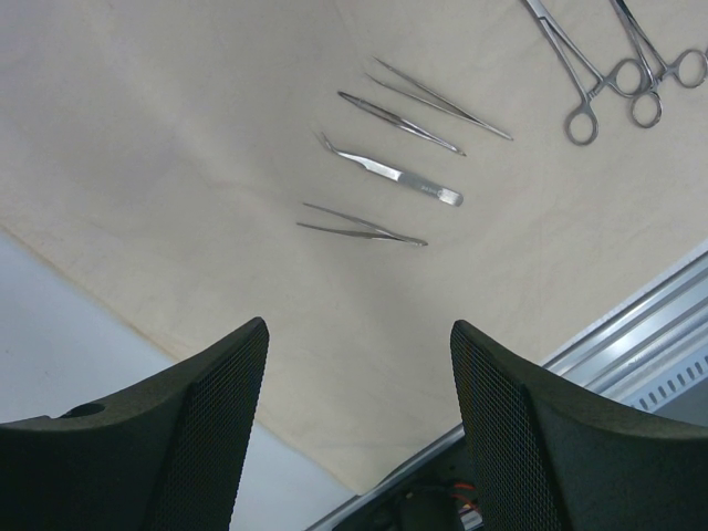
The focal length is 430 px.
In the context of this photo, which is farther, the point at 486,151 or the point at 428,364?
the point at 428,364

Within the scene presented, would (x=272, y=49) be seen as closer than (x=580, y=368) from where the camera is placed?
Yes

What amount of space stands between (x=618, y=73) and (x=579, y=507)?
0.344m

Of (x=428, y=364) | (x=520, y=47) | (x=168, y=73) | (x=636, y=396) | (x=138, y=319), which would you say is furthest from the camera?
(x=636, y=396)

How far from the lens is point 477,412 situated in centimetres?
11.3

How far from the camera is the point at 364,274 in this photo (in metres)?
0.346

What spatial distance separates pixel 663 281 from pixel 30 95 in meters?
0.512

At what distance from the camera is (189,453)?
0.082m

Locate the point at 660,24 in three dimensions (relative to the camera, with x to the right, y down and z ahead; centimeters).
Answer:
(21.3, -17.3, 30.4)

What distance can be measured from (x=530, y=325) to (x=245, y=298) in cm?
25.0

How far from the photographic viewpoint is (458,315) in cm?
37.2

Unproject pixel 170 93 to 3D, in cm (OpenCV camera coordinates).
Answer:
(-12.4, -11.4, 27.8)

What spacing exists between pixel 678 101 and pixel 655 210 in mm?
86

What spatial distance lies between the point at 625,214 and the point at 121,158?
0.389 m

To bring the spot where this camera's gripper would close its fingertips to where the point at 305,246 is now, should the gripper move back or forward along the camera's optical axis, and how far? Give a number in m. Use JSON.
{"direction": "forward", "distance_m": 0.181}

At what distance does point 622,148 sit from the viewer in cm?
33.5

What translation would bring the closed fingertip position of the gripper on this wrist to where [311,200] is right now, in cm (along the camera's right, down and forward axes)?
(-3.6, -7.0, 16.9)

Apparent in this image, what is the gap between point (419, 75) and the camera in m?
0.296

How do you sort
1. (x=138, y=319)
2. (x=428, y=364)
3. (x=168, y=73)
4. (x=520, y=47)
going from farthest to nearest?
(x=428, y=364) → (x=138, y=319) → (x=520, y=47) → (x=168, y=73)

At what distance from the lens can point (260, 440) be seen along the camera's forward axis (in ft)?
1.294

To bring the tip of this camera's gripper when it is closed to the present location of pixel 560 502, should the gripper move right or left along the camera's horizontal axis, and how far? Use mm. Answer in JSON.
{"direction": "right", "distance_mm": 33}

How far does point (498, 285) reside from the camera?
0.367 m

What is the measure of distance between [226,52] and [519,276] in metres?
0.279

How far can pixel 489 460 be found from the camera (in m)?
0.103

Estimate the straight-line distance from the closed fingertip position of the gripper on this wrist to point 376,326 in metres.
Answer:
0.218

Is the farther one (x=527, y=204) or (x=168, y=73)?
(x=527, y=204)

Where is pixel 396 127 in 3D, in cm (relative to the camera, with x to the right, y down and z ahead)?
(2.5, -10.0, 30.7)
